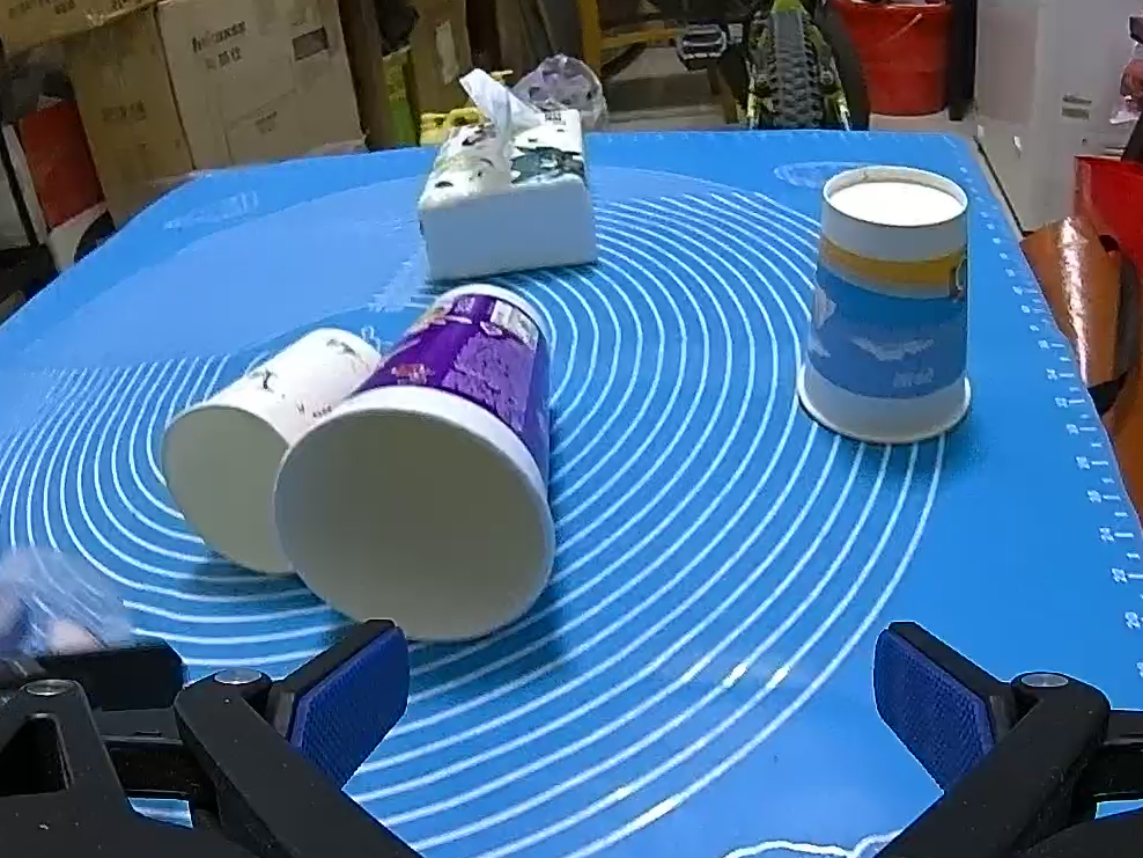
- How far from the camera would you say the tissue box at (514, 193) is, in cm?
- 42.5 cm
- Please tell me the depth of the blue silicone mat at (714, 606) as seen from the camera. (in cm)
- 25.7 cm
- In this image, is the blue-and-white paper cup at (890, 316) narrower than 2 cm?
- no
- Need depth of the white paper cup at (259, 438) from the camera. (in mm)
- 251 mm
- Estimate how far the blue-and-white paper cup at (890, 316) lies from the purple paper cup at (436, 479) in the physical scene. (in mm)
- 161 mm
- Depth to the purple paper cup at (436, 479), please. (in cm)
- 22.3 cm
